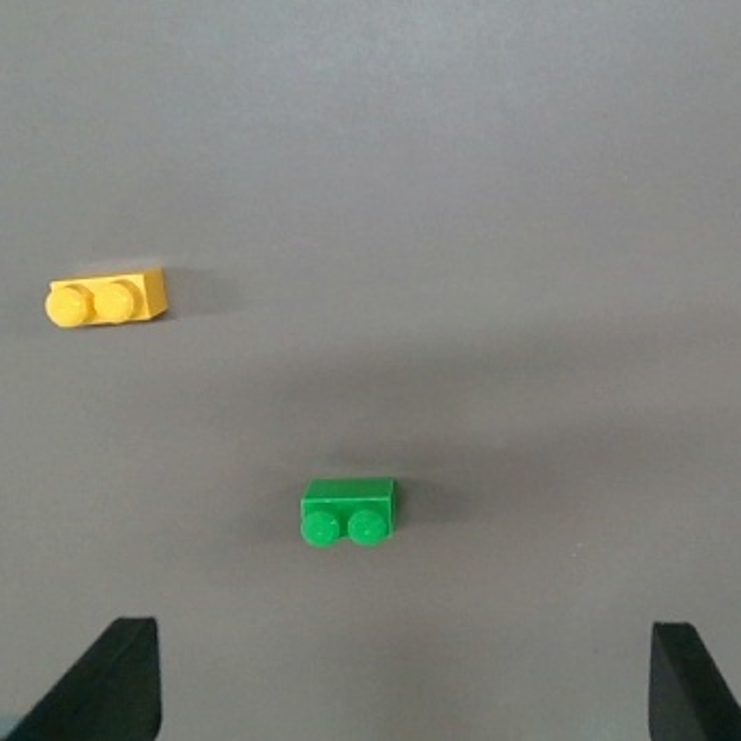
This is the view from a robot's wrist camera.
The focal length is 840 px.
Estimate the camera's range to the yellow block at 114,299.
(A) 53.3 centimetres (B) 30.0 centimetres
(A) 53.3 centimetres
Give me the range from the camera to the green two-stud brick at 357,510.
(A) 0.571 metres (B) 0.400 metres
(A) 0.571 metres
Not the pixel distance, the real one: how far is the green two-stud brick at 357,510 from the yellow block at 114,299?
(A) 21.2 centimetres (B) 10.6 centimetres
(A) 21.2 centimetres
